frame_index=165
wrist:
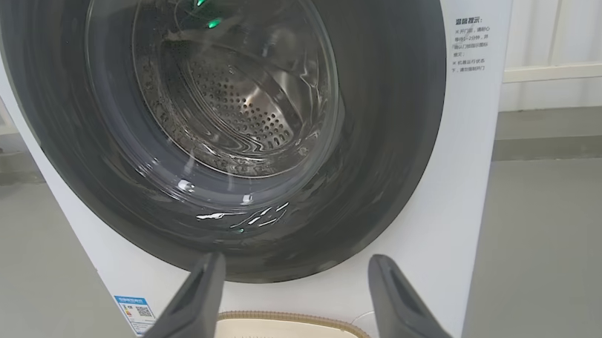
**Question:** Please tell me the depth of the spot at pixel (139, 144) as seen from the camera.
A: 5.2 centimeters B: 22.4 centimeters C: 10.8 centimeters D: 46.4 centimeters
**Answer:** D

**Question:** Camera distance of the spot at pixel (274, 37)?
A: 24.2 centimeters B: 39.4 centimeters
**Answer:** B

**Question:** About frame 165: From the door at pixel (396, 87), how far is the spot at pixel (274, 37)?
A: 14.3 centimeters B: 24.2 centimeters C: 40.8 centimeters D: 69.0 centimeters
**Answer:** A

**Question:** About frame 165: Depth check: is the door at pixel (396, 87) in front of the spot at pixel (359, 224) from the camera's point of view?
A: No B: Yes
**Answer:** B

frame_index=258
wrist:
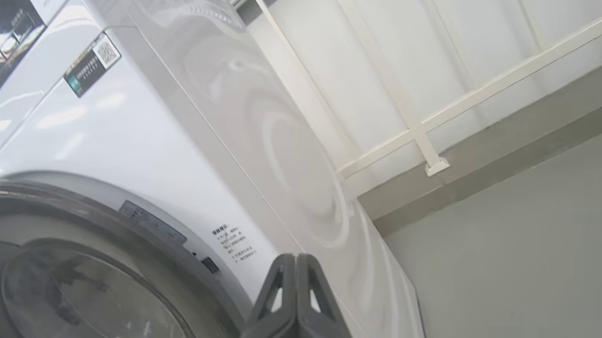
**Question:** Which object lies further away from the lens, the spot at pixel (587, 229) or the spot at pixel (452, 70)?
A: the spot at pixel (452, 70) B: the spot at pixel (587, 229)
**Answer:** A

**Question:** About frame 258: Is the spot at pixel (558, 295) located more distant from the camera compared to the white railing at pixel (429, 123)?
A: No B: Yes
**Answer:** A

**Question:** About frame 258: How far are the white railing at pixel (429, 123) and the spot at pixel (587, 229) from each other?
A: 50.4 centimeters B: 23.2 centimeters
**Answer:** A

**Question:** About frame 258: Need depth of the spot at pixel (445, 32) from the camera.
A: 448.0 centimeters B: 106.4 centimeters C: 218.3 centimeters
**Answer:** B

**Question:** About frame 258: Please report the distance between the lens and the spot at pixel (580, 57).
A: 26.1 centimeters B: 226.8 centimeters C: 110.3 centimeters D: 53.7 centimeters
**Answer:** C

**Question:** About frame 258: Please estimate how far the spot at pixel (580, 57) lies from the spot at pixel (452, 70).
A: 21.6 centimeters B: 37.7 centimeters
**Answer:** B

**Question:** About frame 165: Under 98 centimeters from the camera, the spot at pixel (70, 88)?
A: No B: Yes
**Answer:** B

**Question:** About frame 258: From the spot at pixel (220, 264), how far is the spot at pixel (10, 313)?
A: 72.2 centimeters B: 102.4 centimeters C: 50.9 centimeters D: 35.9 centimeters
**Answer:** D

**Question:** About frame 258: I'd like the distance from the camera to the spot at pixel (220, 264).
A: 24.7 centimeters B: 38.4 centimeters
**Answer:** B

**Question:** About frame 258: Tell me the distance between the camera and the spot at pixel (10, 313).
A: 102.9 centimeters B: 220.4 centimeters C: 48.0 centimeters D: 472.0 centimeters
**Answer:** C

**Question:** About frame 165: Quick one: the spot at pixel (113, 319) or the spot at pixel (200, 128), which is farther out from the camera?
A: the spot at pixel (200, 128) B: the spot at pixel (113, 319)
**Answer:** B

